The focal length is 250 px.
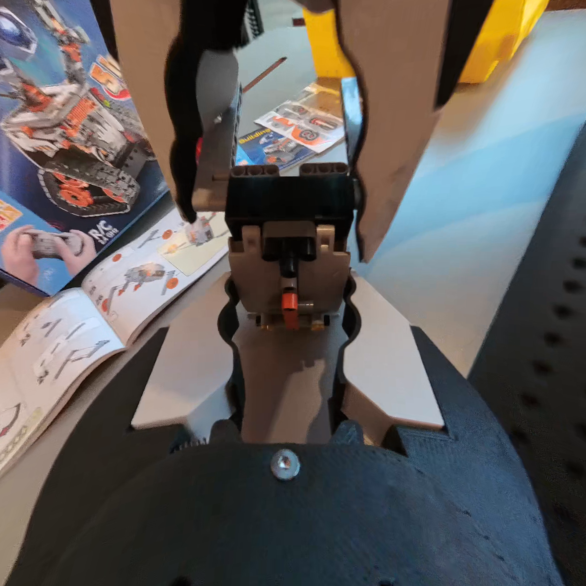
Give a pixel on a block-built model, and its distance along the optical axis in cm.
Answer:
(287, 276), 10.9 cm

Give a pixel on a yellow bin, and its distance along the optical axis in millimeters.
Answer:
(495, 47), 290 millimeters

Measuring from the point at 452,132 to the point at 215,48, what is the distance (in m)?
0.312

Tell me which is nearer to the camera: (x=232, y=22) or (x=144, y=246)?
(x=232, y=22)

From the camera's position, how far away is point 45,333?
247 mm

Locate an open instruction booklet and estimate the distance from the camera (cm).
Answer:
[95, 317], 25.7 cm

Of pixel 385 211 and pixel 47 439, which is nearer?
pixel 385 211

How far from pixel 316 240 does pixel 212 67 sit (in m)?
0.085

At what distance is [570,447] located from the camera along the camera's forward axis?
0.411 feet

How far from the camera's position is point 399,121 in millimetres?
73

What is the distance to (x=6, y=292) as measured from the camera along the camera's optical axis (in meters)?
0.321

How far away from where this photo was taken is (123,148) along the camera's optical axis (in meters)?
0.283

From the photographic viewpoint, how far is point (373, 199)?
0.091m

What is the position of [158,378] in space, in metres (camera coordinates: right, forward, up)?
(-0.039, 0.072, -0.025)

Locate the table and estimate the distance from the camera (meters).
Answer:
[444,196], 0.249 meters

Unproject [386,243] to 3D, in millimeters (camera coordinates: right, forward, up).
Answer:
(90, 235, 48)

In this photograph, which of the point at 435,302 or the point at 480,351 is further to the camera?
the point at 435,302

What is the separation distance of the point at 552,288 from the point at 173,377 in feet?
0.758

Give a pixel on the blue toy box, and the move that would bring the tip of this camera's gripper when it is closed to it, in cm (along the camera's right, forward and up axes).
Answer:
[63, 127], offset (-23.1, 9.5, 15.3)

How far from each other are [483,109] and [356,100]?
0.281 m

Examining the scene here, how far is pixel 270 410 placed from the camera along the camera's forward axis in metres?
0.183

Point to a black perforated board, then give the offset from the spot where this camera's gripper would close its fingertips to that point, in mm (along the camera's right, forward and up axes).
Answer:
(555, 349), offset (158, -5, -48)

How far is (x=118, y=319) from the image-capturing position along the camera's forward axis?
0.248m
